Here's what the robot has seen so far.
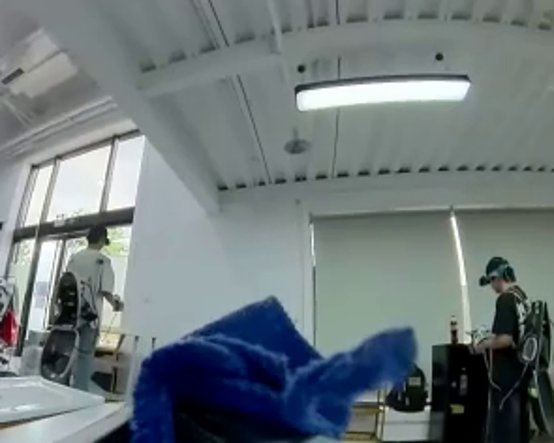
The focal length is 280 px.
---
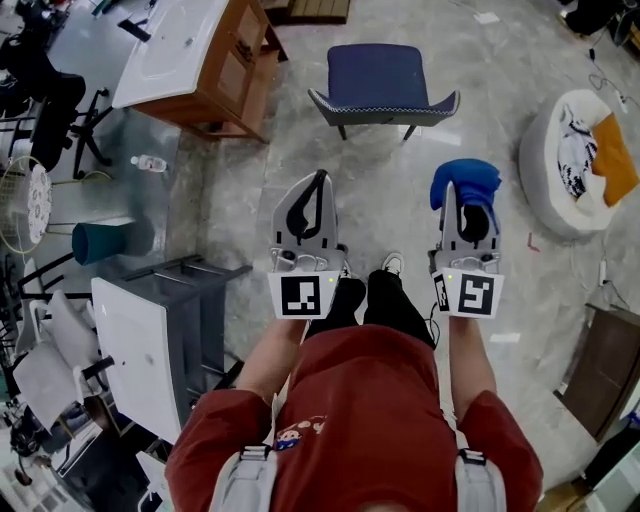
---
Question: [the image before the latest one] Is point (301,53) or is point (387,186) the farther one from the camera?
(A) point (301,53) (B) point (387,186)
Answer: (B)

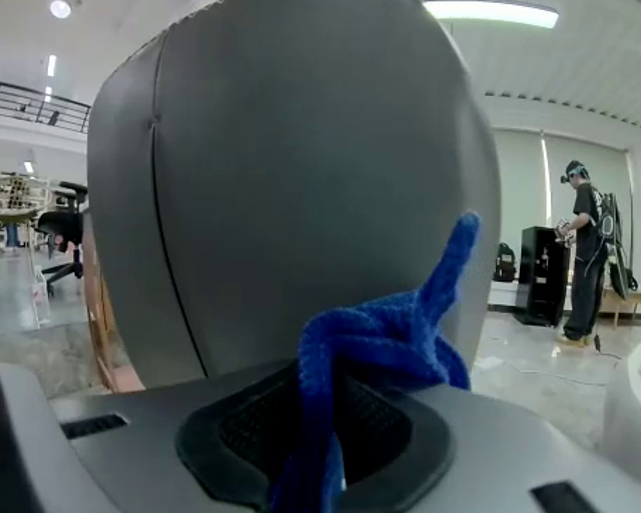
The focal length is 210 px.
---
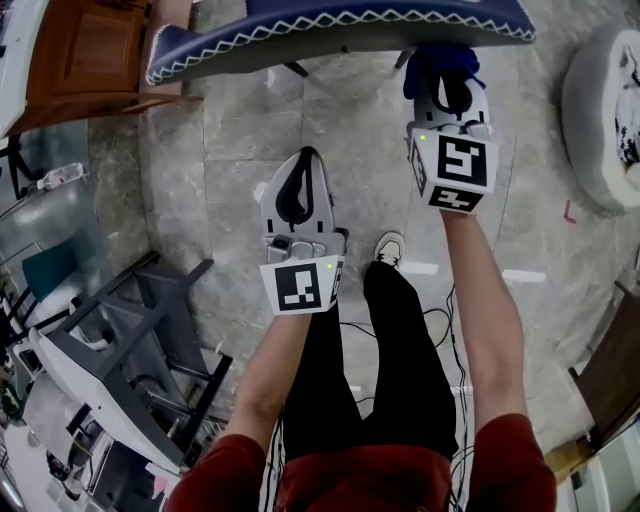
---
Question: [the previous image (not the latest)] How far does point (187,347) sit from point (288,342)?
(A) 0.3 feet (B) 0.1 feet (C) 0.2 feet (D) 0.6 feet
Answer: (A)

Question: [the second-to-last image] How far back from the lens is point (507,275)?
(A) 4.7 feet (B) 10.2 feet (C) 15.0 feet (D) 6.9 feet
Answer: (D)

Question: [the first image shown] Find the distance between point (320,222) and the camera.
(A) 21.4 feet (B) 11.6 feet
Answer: (B)

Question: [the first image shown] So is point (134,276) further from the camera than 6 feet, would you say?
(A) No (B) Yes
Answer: (B)

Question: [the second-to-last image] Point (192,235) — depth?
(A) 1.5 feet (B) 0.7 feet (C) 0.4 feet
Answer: (C)

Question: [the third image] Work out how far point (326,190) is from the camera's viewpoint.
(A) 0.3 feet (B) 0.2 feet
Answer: (A)

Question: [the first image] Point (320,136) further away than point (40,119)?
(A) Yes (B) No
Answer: (B)

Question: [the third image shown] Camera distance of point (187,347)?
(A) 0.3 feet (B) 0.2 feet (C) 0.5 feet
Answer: (C)

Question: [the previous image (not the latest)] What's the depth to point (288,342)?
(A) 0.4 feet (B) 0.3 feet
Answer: (A)

